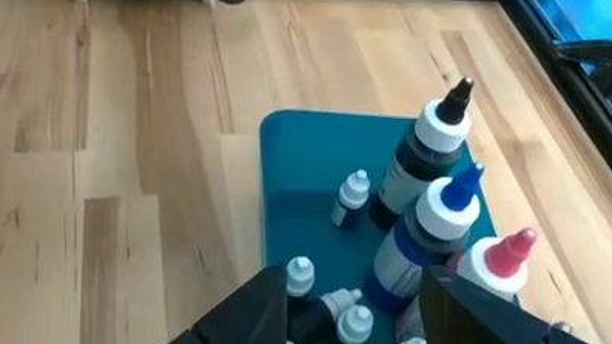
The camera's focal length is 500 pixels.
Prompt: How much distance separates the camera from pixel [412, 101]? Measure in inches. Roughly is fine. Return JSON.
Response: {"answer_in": 16}

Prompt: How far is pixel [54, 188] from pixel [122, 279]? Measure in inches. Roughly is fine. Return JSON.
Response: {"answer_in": 3}

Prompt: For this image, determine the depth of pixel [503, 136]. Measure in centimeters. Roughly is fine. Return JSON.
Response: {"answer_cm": 41}

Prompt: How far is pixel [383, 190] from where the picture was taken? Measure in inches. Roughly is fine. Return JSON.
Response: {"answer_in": 12}

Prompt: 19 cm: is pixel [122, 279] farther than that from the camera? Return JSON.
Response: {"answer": true}

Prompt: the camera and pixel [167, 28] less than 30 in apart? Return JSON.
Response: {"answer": true}

